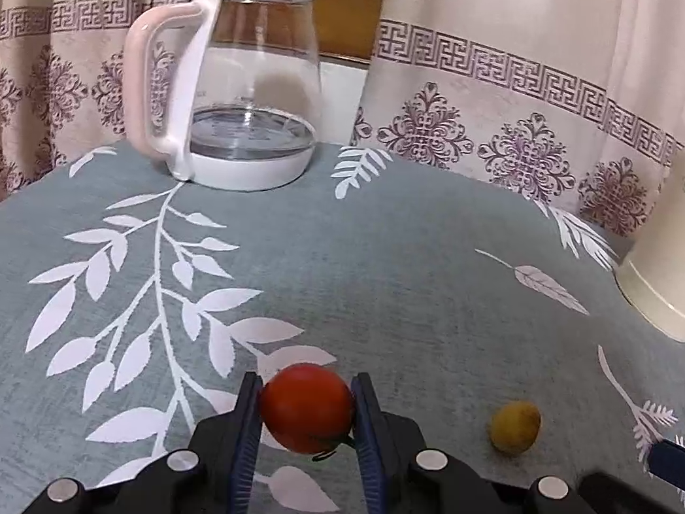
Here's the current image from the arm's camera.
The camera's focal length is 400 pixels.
If the pink handle were pushed sideways toward the image's nearest edge, would it go left or right?
=> Left
Always grabbing the leftmost remaining item in view, which of the red tomato at (306, 408) or the small yellow-green fruit at (514, 428) gets picked second?
=> The small yellow-green fruit
If this photo were rotated a quarter turn counterclockwise, would the pink handle end up below or above the red tomato at (306, 408)?
=> Below
If a grayscale depth render shows close things white and distant things black, which would be blacker, the pink handle or the small yellow-green fruit at (514, 428)?
=> The pink handle
